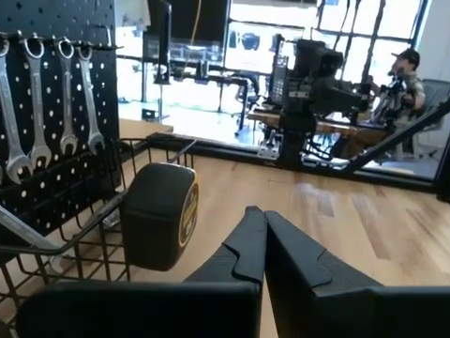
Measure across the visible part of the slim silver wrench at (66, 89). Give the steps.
Physical size ≈ 11.8 cm
Edges: (64, 37), (69, 144)
Size in the image = √((69 - 64)² + (144 - 37)²) = 107 px
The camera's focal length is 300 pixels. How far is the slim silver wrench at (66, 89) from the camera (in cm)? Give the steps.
Distance = focal length · physical size / size in the image = 300 · 11.8 / 107 = 33.1 cm
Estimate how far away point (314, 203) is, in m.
0.489
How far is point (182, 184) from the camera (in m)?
0.246
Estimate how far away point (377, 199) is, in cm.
52.8
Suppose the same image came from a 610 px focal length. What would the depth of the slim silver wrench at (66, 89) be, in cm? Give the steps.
Distance = focal length · physical size / size in the image = 610 · 11.8 / 107 = 67.3 cm
